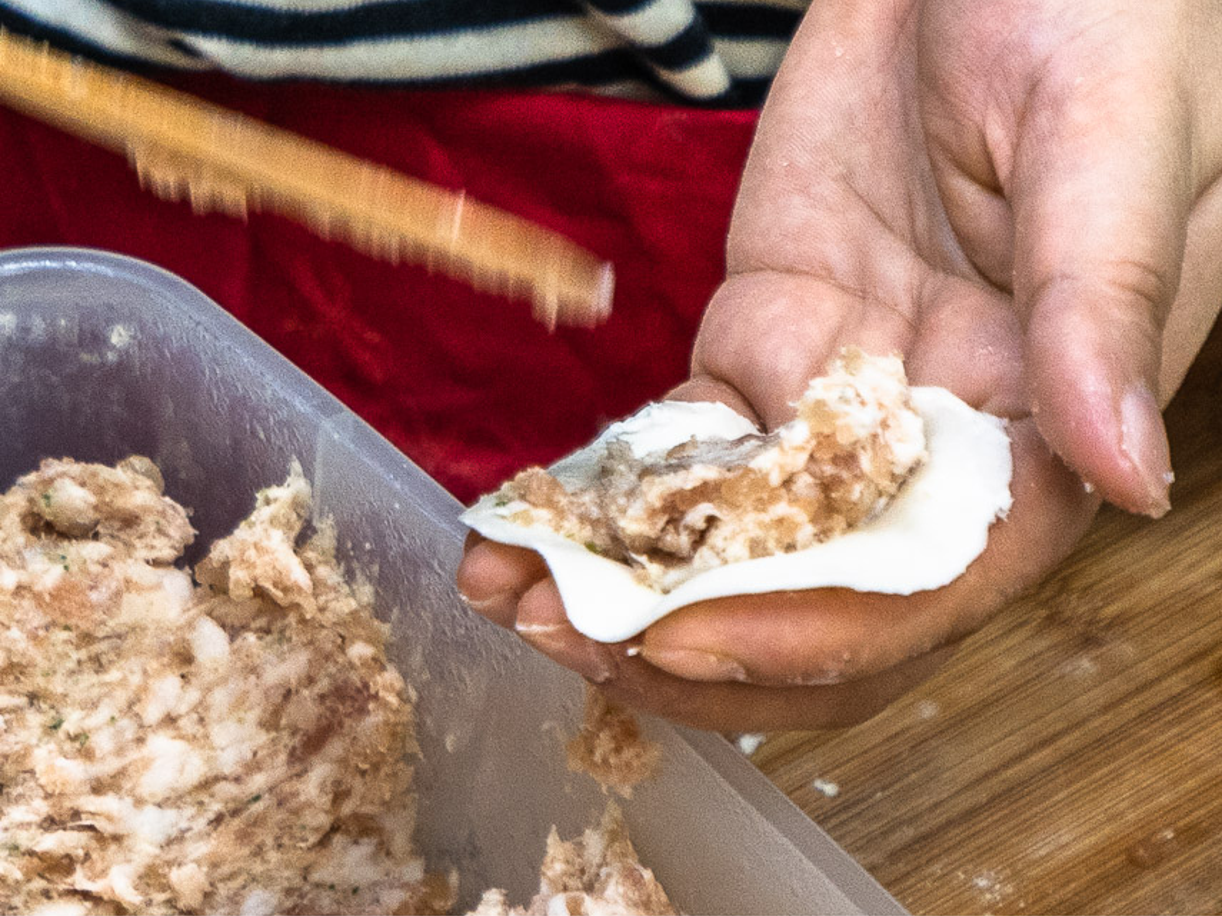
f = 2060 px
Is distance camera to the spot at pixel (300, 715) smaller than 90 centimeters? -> yep
